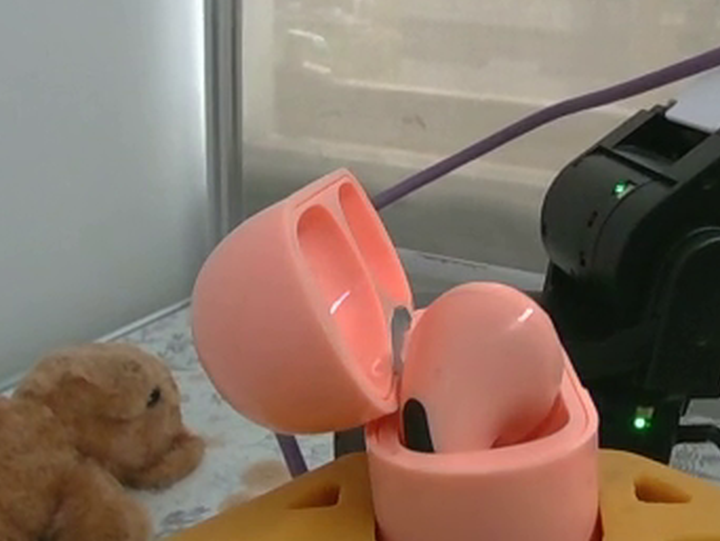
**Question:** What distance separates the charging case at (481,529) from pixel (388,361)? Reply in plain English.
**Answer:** approx 2.1 centimeters

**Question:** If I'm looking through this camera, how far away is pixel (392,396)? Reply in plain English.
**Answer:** Its depth is about 7.8 centimeters.

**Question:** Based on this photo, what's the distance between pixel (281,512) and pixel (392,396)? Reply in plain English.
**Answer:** About 1.6 centimeters, straight-line.

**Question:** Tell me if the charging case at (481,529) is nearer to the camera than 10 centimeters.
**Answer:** Yes.

